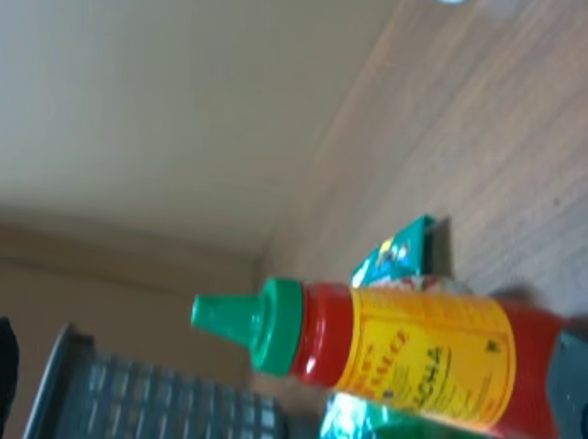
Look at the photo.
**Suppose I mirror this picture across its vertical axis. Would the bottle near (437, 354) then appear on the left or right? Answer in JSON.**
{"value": "left"}

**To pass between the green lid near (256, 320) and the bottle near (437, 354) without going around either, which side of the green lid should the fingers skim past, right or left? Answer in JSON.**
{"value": "right"}

